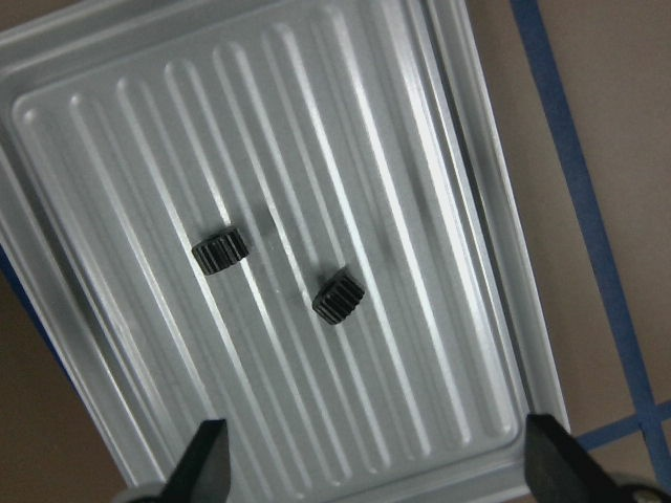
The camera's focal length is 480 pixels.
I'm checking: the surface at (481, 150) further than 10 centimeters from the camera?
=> Yep
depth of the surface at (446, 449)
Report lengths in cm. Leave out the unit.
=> 23.2
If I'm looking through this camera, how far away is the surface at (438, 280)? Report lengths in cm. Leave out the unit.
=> 21.2
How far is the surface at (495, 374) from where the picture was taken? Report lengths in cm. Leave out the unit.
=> 22.3
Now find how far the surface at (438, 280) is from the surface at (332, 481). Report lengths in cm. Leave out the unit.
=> 11.2
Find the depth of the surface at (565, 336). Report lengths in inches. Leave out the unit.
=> 8.7
